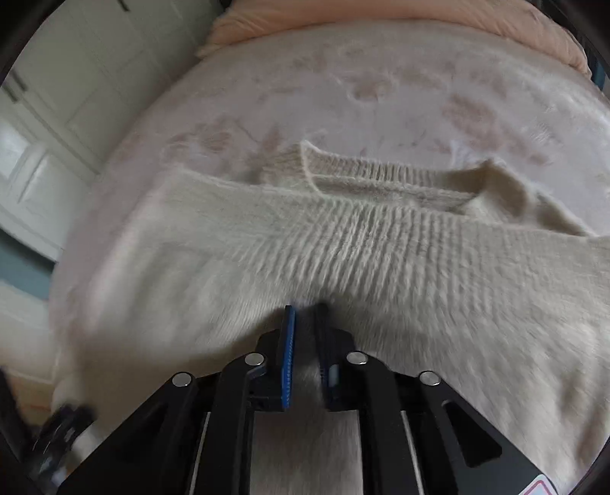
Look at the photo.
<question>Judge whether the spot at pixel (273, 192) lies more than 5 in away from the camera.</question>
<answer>yes</answer>
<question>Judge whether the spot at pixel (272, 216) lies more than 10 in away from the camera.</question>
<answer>no</answer>
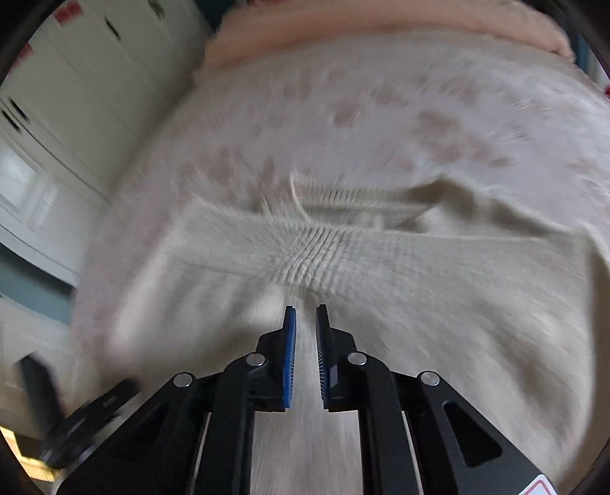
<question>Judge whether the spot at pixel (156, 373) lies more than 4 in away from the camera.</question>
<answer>yes</answer>
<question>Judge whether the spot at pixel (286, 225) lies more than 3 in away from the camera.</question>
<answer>yes</answer>
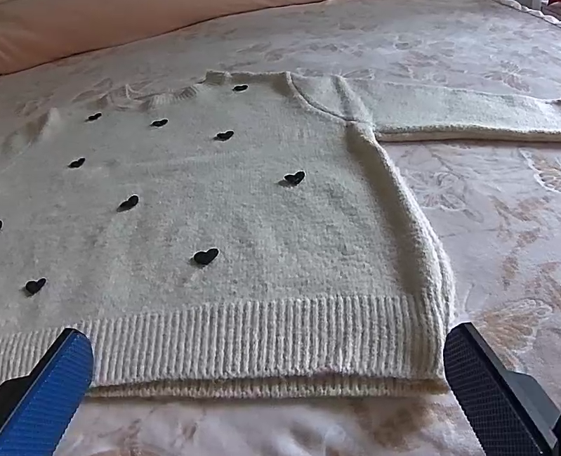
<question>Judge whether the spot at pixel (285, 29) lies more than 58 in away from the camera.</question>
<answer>no</answer>
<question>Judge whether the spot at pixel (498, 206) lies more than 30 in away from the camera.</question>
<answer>no</answer>
